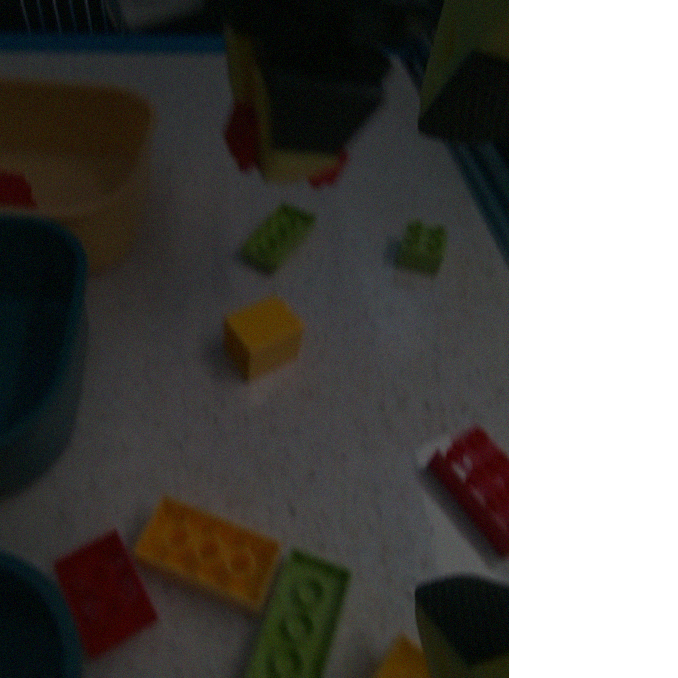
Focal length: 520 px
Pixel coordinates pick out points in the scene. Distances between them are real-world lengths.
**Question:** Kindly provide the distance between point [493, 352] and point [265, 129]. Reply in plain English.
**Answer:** Around 0.214 m.

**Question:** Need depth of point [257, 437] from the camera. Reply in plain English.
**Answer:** Maybe 0.303 m.

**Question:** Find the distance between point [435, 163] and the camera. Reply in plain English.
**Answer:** Estimated at 0.492 m.

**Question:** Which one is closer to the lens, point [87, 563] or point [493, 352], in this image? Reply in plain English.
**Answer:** It looks like point [87, 563] is nearer.

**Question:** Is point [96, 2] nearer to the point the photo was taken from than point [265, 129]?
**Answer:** No.

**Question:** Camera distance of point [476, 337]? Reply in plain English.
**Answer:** The camera is 0.359 m from point [476, 337].

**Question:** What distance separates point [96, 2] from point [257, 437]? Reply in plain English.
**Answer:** They're about 0.586 m apart.

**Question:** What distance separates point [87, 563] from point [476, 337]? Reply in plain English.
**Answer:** 0.281 m or so.

